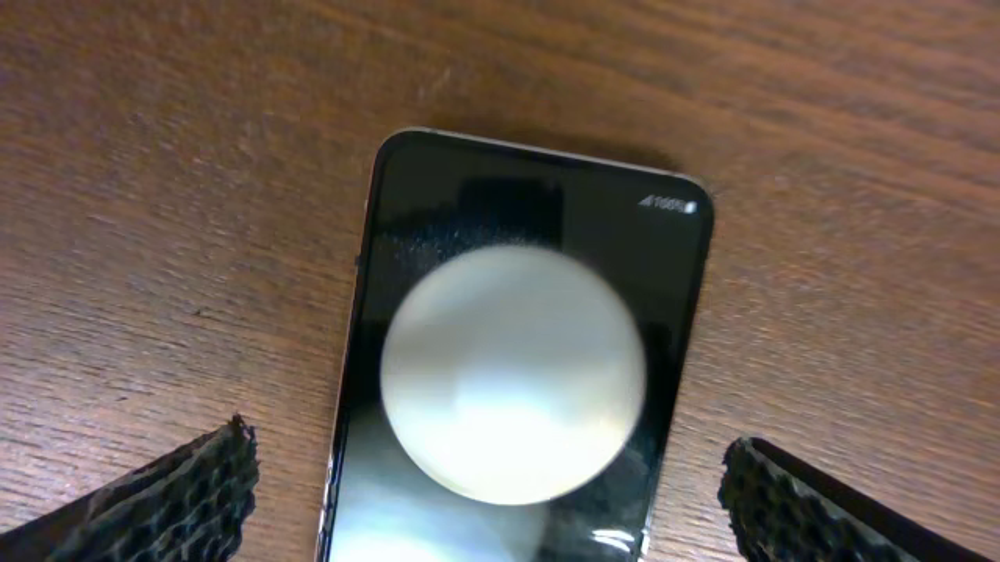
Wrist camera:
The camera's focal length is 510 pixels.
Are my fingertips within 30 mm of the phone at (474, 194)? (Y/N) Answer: N
